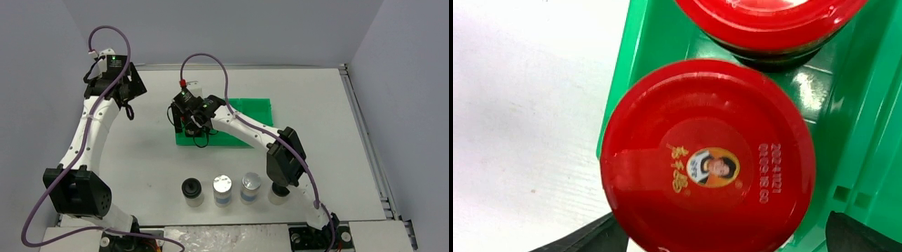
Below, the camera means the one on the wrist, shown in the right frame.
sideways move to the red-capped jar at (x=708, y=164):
left 0.2 inches
